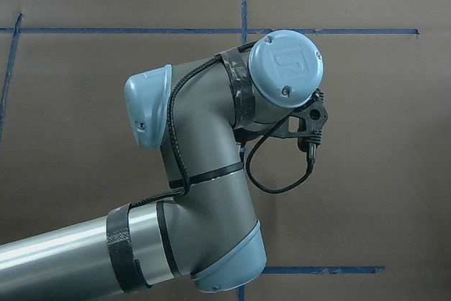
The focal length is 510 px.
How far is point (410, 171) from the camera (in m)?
0.814
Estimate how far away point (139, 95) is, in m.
0.469
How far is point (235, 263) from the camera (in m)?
0.468
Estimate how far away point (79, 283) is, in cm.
45.6
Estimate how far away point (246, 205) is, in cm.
48.7
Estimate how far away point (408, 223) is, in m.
0.787
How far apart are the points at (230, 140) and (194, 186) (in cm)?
5.7
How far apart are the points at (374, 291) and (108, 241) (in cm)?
45.2
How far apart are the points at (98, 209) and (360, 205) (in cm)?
40.9
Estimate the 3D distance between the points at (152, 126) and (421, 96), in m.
0.539
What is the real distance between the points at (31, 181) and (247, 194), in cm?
46.0
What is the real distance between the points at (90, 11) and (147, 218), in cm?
54.3
